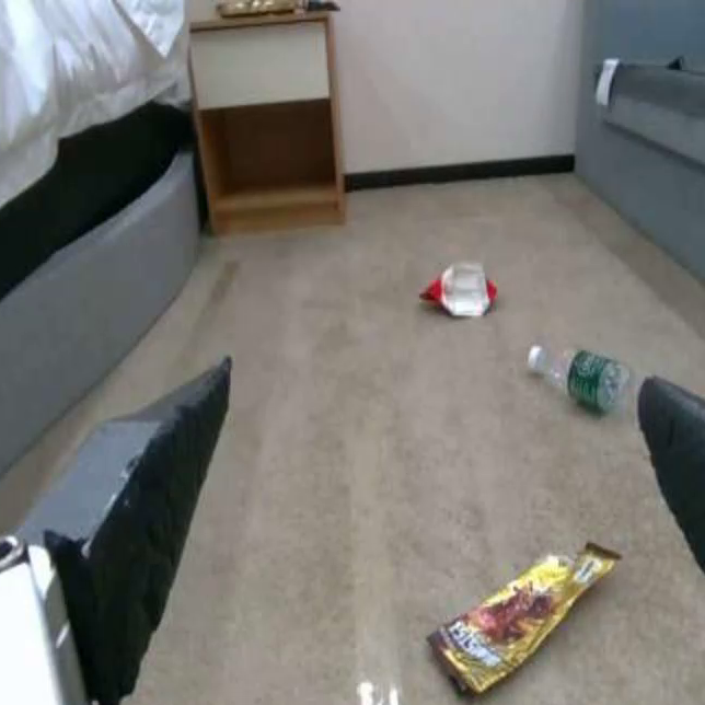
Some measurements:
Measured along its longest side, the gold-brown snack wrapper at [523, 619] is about 21 centimeters.
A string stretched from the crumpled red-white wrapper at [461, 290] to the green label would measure 36 centimeters.
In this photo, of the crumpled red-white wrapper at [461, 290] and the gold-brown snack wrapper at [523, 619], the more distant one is the crumpled red-white wrapper.
